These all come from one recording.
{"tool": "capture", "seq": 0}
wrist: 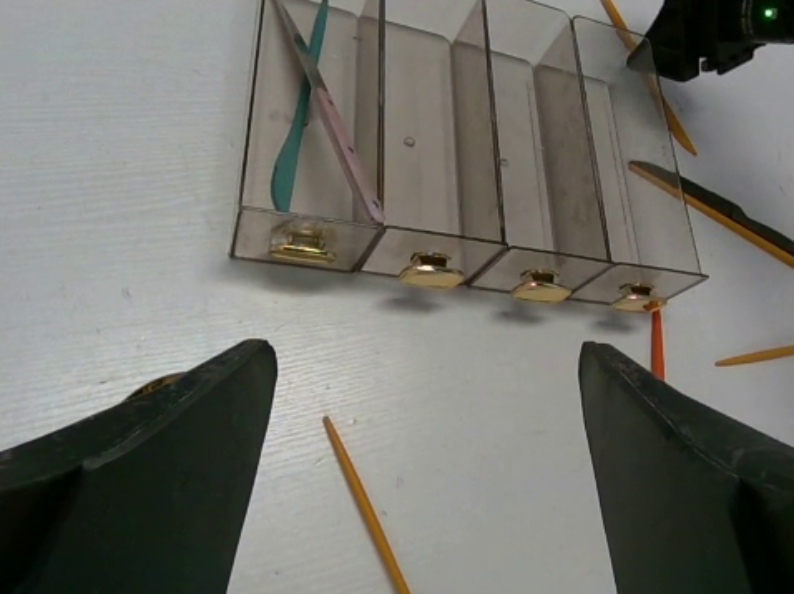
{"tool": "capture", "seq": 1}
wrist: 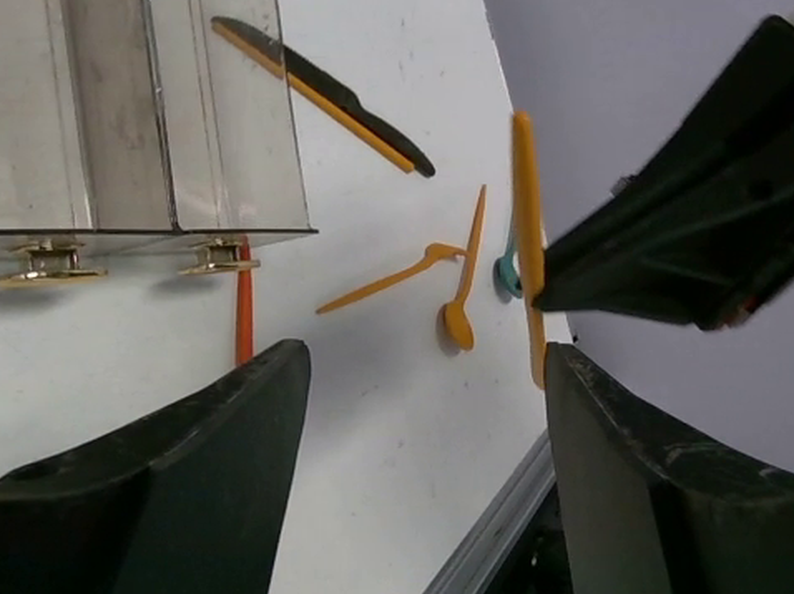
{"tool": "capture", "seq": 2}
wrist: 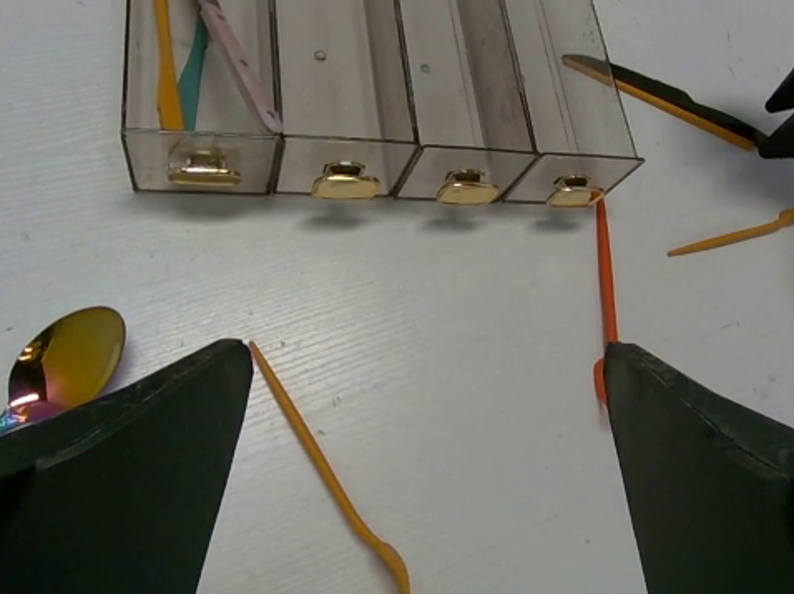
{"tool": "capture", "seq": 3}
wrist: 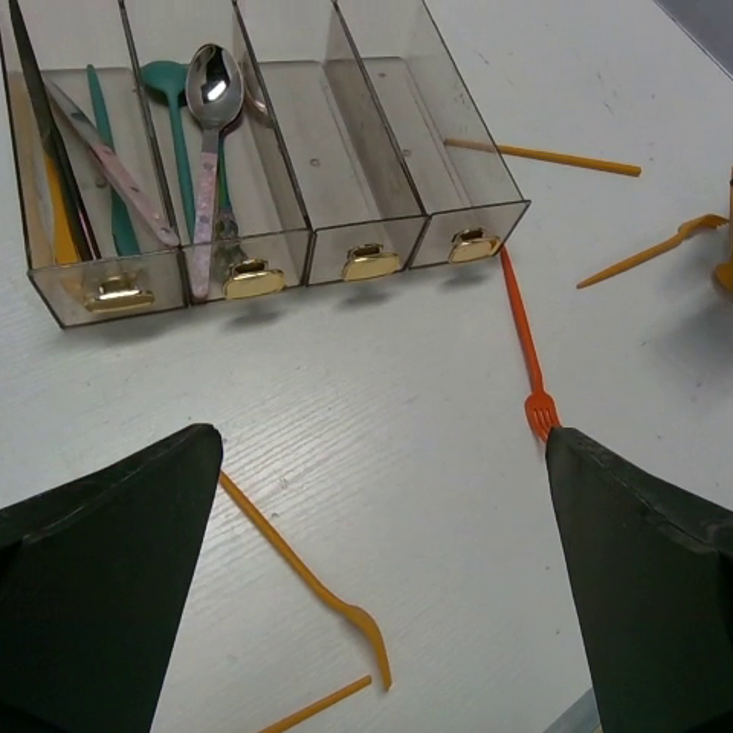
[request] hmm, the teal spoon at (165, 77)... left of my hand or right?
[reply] left
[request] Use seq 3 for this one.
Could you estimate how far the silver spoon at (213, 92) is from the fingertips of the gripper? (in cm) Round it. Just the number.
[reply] 40
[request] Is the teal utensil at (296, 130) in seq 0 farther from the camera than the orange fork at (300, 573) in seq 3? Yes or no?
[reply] yes
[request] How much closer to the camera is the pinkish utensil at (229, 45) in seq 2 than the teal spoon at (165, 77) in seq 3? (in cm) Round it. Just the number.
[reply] 8
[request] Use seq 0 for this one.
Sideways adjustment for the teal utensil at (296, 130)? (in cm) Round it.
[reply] left: 10
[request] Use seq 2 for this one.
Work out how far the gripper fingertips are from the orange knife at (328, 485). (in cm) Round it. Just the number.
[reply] 24
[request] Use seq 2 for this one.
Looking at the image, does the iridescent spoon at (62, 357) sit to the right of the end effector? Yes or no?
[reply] no
